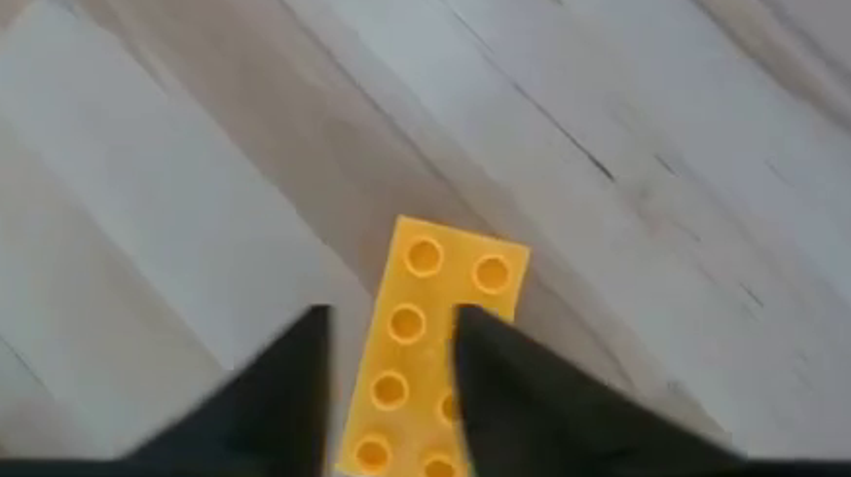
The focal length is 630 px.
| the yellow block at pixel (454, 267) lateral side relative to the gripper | Right |
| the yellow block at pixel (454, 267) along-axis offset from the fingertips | 3.7 cm |
